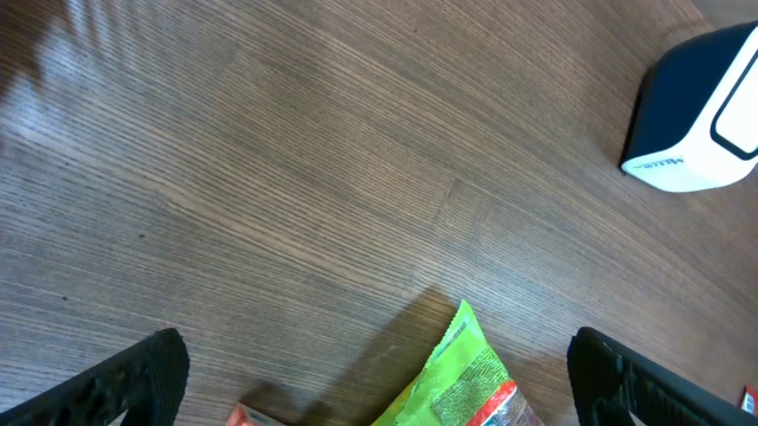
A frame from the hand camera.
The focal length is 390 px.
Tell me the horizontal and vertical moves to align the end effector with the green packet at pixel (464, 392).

0.058 m right, 0.148 m down

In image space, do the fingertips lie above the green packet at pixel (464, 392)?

yes

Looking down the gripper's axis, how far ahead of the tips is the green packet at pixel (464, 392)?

0.107 m

